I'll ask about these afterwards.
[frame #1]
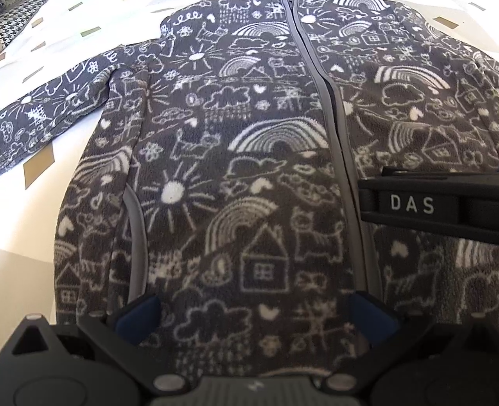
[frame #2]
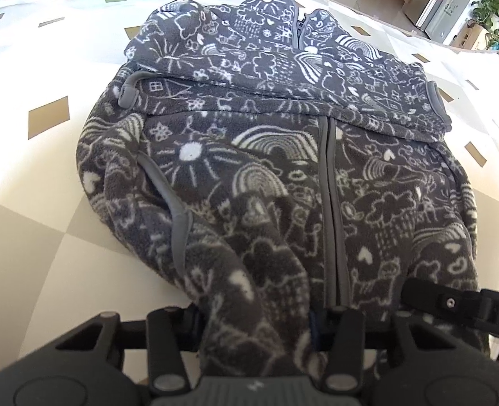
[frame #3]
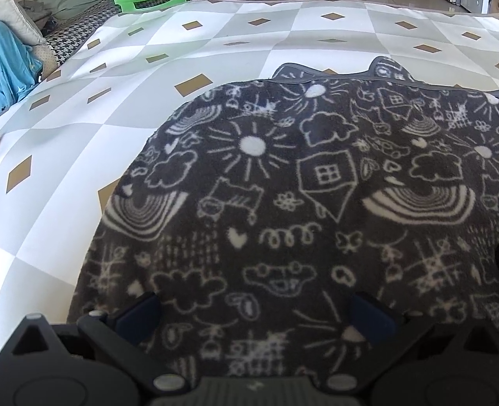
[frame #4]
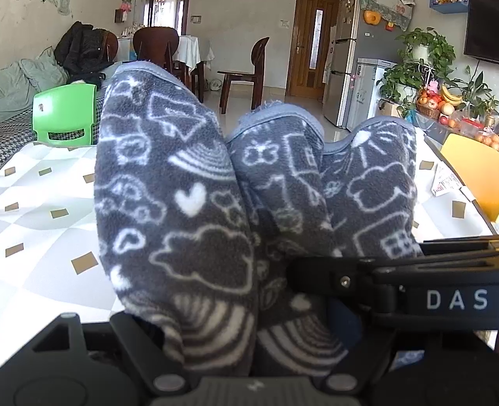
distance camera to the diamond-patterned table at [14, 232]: 18.6 inches
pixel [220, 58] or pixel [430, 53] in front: pixel [430, 53]
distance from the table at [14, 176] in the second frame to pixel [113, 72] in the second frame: 5.9 inches
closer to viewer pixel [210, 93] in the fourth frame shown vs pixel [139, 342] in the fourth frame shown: pixel [139, 342] in the fourth frame shown
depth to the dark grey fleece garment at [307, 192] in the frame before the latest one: 6.9 inches
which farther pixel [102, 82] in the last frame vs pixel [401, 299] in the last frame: pixel [102, 82] in the last frame
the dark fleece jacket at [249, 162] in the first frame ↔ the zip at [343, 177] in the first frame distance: 2.4 inches
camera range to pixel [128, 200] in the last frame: 4.1 inches
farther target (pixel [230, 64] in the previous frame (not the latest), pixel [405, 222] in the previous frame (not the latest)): pixel [230, 64] in the previous frame (not the latest)
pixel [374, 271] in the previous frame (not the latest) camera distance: 5.5 inches
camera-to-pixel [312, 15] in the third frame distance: 22.2 inches
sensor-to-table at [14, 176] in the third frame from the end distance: 6.9 inches
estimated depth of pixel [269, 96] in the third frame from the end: 9.6 inches
